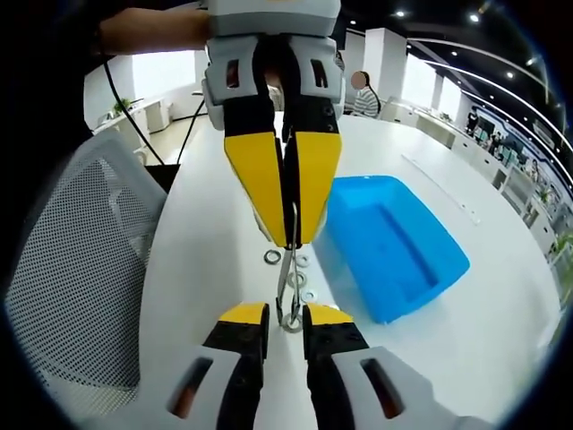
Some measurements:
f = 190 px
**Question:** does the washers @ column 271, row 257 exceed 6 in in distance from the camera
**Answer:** yes

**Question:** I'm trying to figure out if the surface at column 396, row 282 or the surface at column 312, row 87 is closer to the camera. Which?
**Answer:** Closer: the surface at column 312, row 87

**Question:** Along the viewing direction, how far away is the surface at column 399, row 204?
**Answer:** 9.2 in or so.

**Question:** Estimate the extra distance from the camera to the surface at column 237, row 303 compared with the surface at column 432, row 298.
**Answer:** About 1.9 in.

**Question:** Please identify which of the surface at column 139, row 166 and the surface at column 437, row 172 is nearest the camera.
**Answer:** The surface at column 139, row 166 is nearer.

